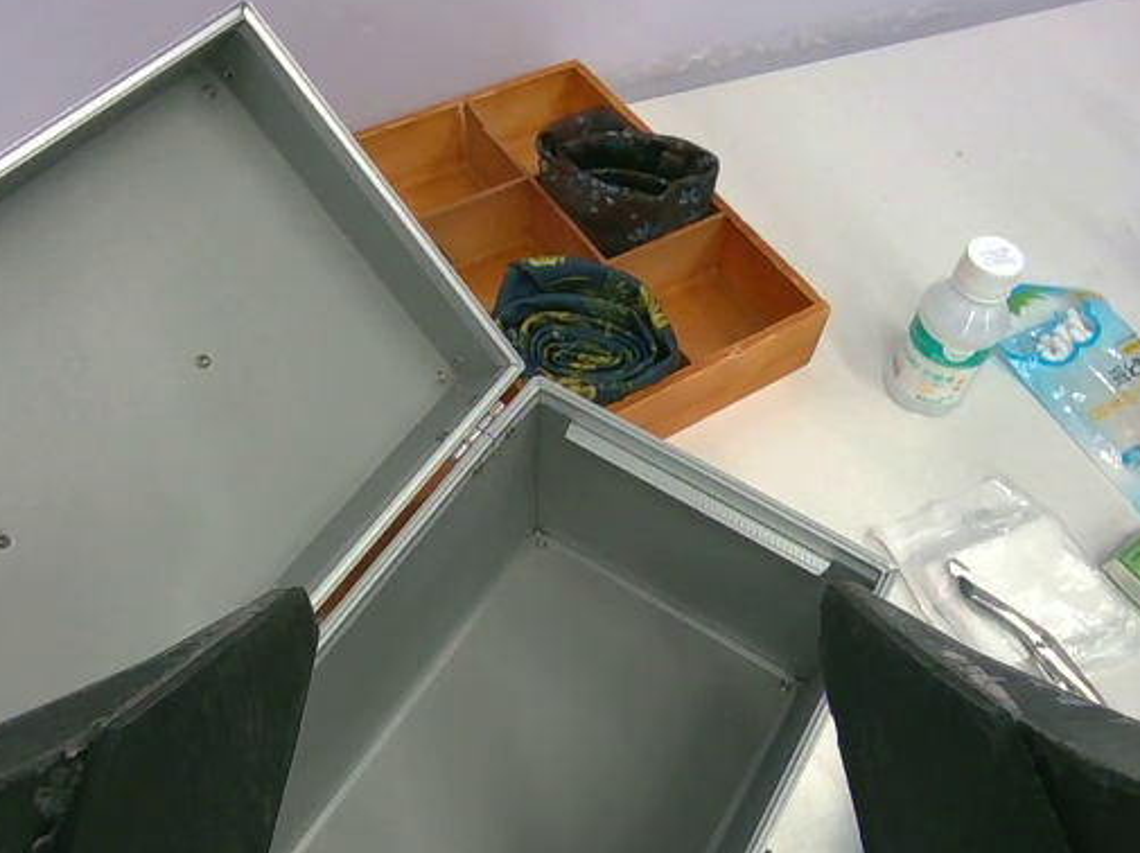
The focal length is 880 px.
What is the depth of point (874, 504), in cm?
46.5
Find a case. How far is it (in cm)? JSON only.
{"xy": [168, 368], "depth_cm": 29.6}
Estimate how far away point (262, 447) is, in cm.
31.7
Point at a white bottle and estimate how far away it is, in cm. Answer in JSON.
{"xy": [965, 317], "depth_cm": 44.2}
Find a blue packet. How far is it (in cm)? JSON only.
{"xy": [1086, 366], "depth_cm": 50.2}
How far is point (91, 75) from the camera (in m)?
0.490
